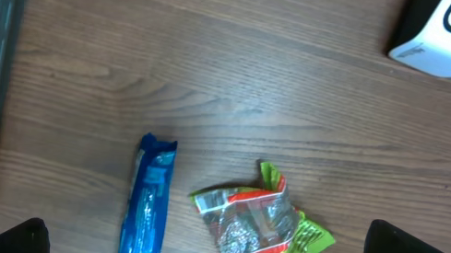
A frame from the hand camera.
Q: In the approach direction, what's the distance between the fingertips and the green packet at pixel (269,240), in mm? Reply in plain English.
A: Depth-wise, along the approach, the green packet at pixel (269,240) lies in front of the fingers by 172 mm.
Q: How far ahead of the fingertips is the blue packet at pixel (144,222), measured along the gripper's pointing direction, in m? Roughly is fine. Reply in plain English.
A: Depth-wise, along the approach, the blue packet at pixel (144,222) lies in front of the fingers by 0.18 m.
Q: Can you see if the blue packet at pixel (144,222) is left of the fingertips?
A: Yes.
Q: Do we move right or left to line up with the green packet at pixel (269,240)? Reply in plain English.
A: The green packet at pixel (269,240) is positioned to the gripper's right.
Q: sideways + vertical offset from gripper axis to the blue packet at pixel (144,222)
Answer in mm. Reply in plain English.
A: Aligning the claw with the blue packet at pixel (144,222) in the gripper's frame takes 62 mm to the left and 160 mm down.
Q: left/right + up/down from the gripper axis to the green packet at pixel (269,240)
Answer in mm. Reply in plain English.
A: To center the green packet at pixel (269,240) on the tool axis, the gripper moves 75 mm to the right and 183 mm down.
